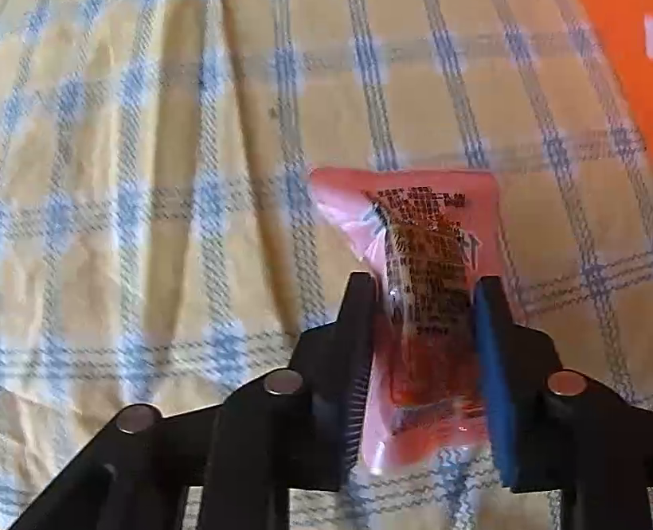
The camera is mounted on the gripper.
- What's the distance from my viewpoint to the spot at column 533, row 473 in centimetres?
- Roughly 7.1 cm
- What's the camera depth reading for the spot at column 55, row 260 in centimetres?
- Roughly 14.6 cm
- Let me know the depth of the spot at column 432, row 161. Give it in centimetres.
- Roughly 15.2 cm
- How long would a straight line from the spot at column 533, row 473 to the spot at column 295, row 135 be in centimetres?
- Roughly 12.1 cm
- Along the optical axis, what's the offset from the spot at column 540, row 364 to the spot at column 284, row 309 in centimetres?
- Roughly 5.7 cm
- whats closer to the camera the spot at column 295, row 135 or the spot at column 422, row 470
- The spot at column 422, row 470
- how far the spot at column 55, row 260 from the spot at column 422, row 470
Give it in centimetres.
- Roughly 12.8 cm
